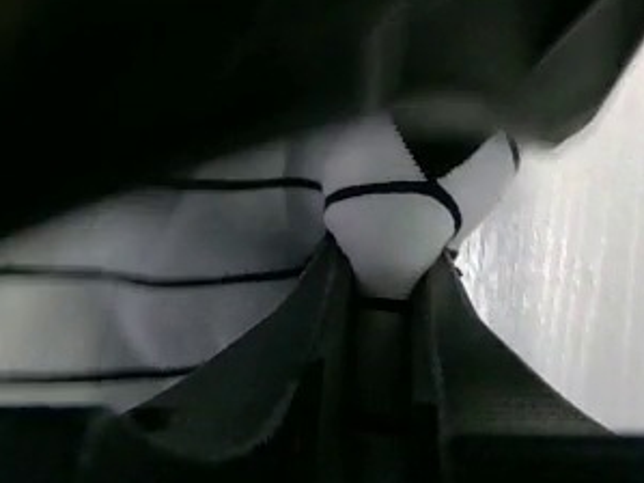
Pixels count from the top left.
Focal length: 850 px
Input: How much distance separates the camera from the spot at pixel [375, 320]?
Output: In this image, the depth of the spot at pixel [375, 320] is roughly 12.9 cm.
Input: Find the distance between the spot at pixel [477, 277] and the camera.
Output: From where the picture was taken, the spot at pixel [477, 277] is about 16.6 cm away.
Input: Measure the straight-line distance from the spot at pixel [268, 434] to the spot at pixel [375, 320].
Output: In the real scene, the spot at pixel [268, 434] and the spot at pixel [375, 320] are separated by 5.9 cm, point to point.
Input: Let me know the depth of the spot at pixel [192, 412].
Output: By my estimate, the spot at pixel [192, 412] is 8.0 cm from the camera.
Input: does the spot at pixel [322, 408] sit further than 5 cm away from the lens
(Y/N)
Output: Y.
